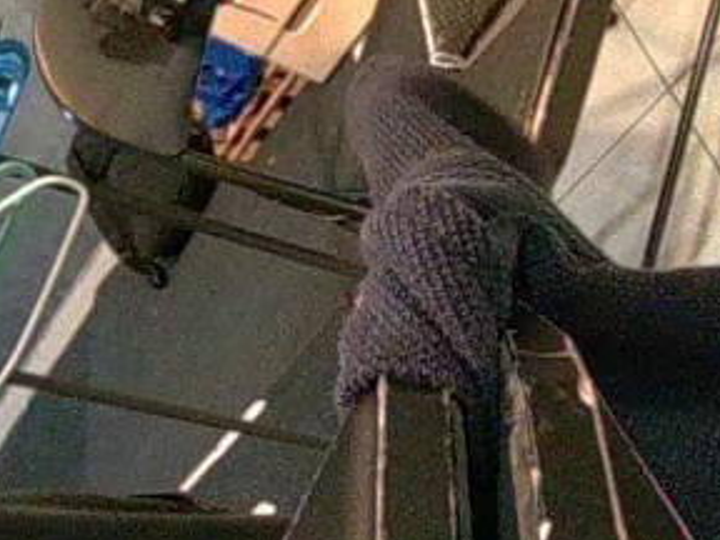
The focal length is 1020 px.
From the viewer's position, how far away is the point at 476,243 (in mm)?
97

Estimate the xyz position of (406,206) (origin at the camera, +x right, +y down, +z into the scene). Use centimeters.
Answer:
(0.5, -0.6, 10.0)

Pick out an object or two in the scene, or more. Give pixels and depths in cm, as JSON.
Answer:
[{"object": "knit", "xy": [438, 241], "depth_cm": 9.5}]

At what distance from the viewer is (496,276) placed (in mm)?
96

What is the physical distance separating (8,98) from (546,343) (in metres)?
0.845

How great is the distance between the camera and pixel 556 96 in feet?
2.758

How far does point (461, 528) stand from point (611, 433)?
14mm

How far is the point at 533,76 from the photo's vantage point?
84.6 centimetres

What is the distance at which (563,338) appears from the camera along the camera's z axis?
0.091 m

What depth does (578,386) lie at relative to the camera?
0.083 m

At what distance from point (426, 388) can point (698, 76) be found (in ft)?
3.228

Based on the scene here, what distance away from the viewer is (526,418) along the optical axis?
0.079m

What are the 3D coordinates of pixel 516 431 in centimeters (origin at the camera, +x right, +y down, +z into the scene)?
(1.2, 1.2, 7.9)

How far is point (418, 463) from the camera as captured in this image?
7.9 cm

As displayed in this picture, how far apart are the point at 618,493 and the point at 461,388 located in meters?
0.017
